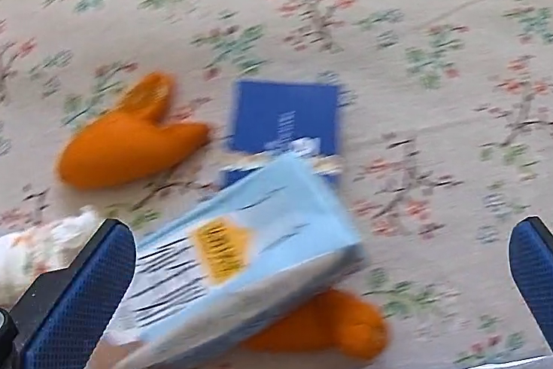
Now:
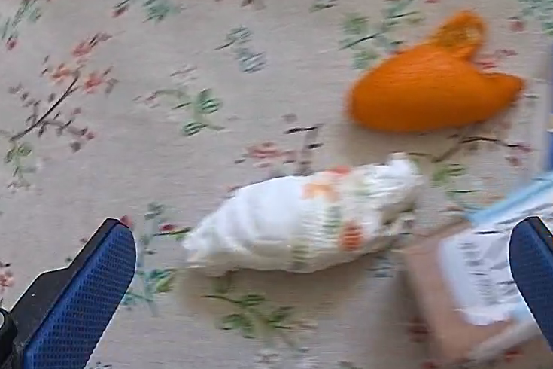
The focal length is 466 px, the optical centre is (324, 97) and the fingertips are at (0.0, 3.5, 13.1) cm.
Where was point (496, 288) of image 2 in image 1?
[132, 314]
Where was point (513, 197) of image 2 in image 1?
[152, 235]
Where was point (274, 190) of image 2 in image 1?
out of view
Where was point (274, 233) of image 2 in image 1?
out of view
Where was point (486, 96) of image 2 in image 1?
[164, 146]
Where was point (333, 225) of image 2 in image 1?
[29, 266]
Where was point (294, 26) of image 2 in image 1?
[31, 113]
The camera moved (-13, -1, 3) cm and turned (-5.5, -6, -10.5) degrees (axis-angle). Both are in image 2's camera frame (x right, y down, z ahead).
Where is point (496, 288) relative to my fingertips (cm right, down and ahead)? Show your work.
Match in image 1: (132, 314)
Lens distortion: too large to triangulate
Depth: about 14.1 cm
Right of the camera: about 5.8 cm
Down from the camera: about 6.5 cm
Offset = (right, down, depth) - fingertips = (5.8, 6.5, 14.1) - (0.0, 3.5, 13.1) = (5.8, 3.0, 1.0) cm
If I closed now, would that point be between the fingertips? no
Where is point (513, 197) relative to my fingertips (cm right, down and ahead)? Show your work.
Match in image 1: (152, 235)
Lens distortion: too large to triangulate
Depth: about 15.9 cm
Right of the camera: about 7.0 cm
Down from the camera: about 3.7 cm
Offset = (right, down, depth) - fingertips = (7.0, 3.7, 15.9) - (0.0, 3.5, 13.1) = (7.0, 0.2, 2.8) cm
If I closed now, would that point be between the fingertips? no
